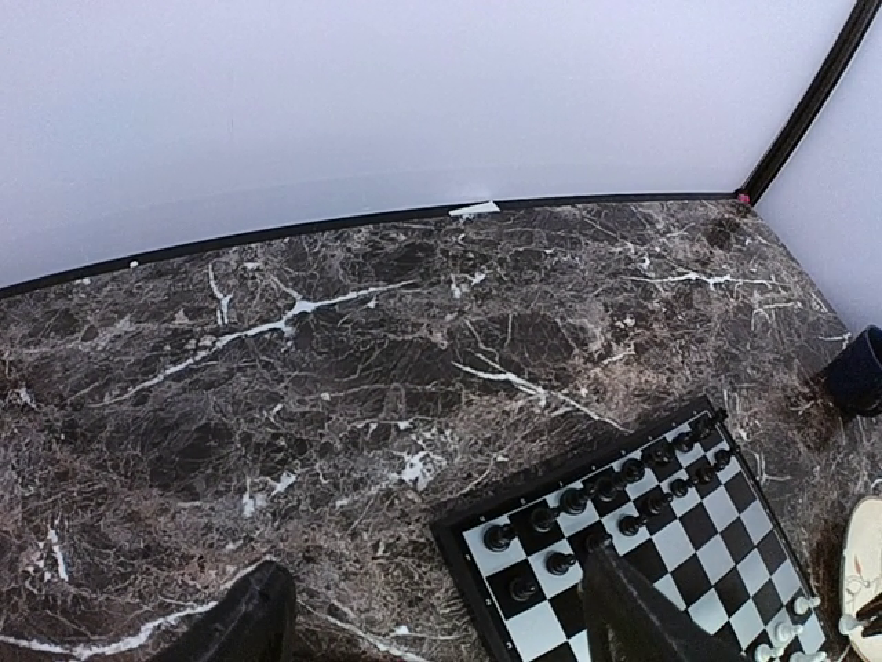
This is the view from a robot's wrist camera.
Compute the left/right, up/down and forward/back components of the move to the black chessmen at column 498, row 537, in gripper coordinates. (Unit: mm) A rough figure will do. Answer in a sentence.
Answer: The TCP reaches the black chessmen at column 498, row 537 after a tool-frame translation of 39 mm to the right, 138 mm down and 134 mm forward.
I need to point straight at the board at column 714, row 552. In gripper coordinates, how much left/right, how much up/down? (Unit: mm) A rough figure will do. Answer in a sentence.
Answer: To line the gripper up with the board at column 714, row 552 in its own frame, it should move 219 mm to the right and 189 mm down.
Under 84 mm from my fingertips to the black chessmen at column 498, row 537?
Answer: no
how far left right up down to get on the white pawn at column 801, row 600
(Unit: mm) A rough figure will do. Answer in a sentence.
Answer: Pointing the fingers straight at the white pawn at column 801, row 600 calls for a shift of 313 mm to the right and 230 mm down.
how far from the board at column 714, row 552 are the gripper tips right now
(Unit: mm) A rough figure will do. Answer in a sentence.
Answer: The distance separating the board at column 714, row 552 from the fingertips is 321 mm.
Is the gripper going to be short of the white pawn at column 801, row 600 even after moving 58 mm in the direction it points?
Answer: yes
